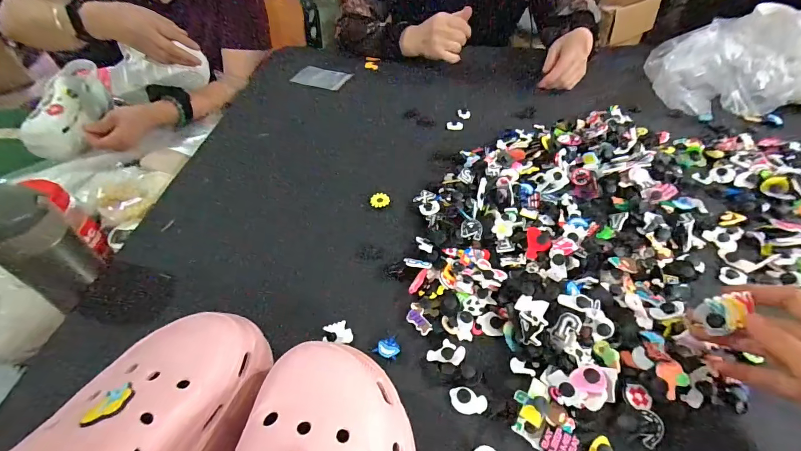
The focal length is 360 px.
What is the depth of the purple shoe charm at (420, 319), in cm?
35.1
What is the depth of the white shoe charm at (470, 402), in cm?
30.2
